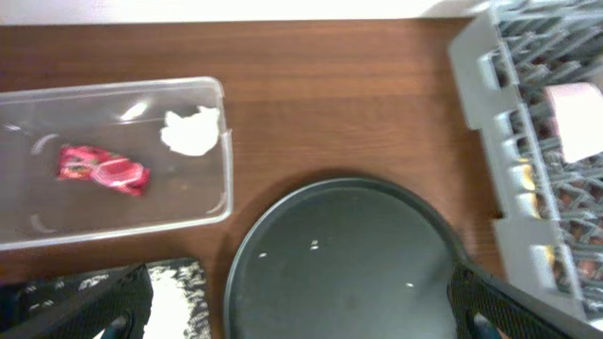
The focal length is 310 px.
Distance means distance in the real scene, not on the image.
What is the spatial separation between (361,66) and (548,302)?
1.444ft

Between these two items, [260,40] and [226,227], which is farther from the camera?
[260,40]

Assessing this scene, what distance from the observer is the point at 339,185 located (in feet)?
1.531

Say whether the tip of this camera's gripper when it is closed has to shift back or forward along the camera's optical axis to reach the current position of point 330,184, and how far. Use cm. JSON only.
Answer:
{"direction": "forward", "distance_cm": 36.5}

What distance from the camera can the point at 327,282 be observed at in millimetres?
444

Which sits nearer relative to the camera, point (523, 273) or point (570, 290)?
point (570, 290)

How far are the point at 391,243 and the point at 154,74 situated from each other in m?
0.461

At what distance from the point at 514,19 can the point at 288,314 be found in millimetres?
579

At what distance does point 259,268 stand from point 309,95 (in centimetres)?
28.3

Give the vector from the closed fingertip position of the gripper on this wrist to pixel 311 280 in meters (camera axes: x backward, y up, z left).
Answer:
(-0.348, -0.125, -0.014)

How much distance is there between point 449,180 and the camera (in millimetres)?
493

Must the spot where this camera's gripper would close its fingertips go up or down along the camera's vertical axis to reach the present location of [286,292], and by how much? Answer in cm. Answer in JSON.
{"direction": "down", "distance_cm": 14.1}

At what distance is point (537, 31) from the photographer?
53.4cm

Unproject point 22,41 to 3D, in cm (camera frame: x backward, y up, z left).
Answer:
(-49.0, 20.8, 45.3)

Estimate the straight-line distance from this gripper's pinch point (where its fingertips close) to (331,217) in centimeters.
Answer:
37.1

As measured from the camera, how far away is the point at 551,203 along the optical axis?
0.387 meters

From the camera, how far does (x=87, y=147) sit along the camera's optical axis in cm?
44.7

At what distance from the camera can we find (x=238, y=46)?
515mm

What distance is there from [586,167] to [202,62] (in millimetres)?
653

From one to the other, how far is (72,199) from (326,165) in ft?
1.246

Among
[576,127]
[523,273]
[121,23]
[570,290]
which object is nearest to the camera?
[570,290]

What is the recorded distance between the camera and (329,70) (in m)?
0.518

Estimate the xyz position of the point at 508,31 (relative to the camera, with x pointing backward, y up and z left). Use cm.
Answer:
(-52.5, 24.2, -35.7)

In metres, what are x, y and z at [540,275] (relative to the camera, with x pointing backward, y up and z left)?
(-0.415, -0.144, -0.326)

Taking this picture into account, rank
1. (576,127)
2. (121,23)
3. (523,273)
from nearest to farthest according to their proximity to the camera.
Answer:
(576,127)
(523,273)
(121,23)

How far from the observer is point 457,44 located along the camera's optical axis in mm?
516

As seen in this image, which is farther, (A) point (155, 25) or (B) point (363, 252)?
(A) point (155, 25)
